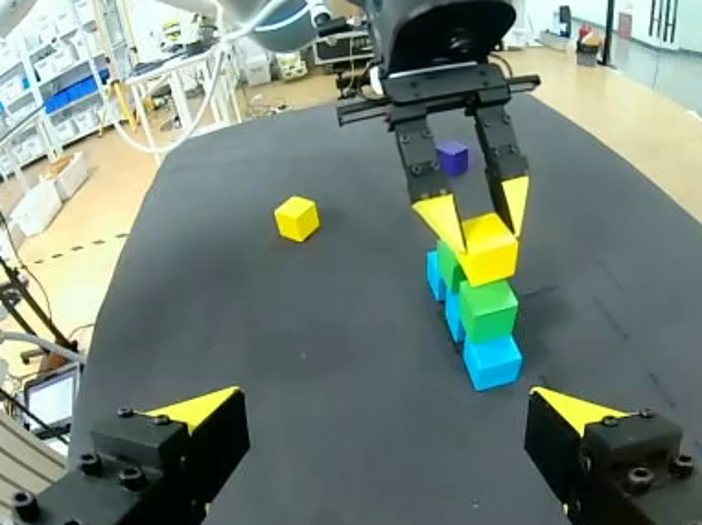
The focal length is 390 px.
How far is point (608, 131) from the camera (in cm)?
230.0
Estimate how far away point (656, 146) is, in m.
2.15
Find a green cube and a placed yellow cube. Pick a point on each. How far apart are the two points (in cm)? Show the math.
Green cube: at (489, 306), depth ≈ 23.0 cm
Placed yellow cube: at (492, 247), depth ≈ 22.5 cm
Difference in the image plane ≈ 3.5 cm
Depth difference = 23.0 - 22.5 = 0.5 cm
Straight-line distance = √(difference in the image plane² + depth difference²) = √(3.5² + 0.5²) = 3.5 cm
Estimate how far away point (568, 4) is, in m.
3.83
